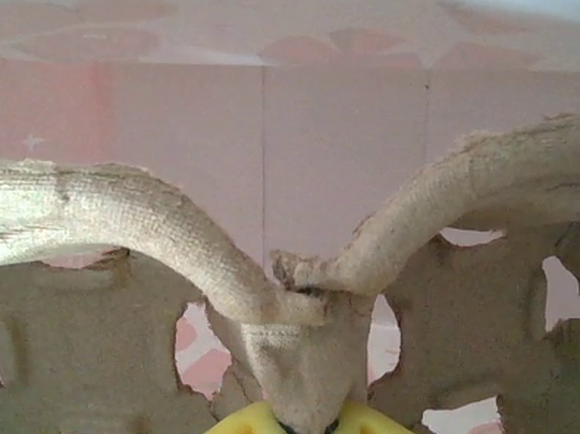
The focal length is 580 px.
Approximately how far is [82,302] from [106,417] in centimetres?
2.6

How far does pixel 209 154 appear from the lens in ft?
0.792

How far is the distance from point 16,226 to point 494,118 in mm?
180

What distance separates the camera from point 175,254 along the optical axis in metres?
0.074

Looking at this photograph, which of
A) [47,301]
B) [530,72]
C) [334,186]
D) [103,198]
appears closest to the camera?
[103,198]

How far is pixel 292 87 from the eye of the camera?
8.93 inches

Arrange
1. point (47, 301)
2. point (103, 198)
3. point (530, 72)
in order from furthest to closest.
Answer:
1. point (530, 72)
2. point (47, 301)
3. point (103, 198)

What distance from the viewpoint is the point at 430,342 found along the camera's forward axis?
110mm

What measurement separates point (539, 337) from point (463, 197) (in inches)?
2.16

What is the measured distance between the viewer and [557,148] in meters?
0.073

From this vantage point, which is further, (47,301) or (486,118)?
(486,118)

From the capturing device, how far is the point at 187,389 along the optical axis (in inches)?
4.53

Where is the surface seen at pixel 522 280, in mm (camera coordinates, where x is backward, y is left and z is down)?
(-109, -44, 12)

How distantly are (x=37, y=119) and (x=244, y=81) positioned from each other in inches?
3.71

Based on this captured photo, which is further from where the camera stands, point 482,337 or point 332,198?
point 332,198

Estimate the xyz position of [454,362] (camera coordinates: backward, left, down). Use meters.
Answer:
(-0.112, -0.032, 0.029)

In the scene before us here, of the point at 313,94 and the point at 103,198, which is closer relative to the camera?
the point at 103,198

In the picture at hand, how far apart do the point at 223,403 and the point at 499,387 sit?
0.056 meters

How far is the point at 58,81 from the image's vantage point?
0.244 meters

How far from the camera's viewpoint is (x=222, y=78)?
0.761ft

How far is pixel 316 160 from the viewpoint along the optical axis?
232 millimetres

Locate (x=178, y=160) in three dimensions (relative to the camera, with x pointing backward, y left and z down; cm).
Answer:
(-24.5, 4.7, -2.4)

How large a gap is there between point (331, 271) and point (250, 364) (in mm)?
20
